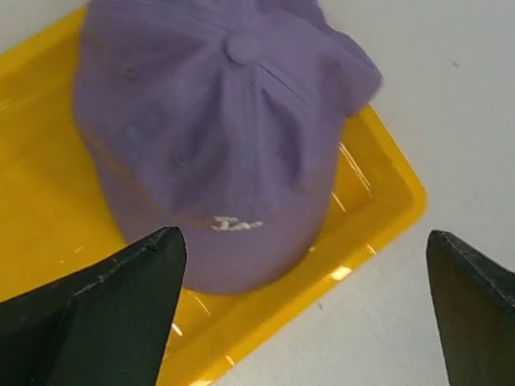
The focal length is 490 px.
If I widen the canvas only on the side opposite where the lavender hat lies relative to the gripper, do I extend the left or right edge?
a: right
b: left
a

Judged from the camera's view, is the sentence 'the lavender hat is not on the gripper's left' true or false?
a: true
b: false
b

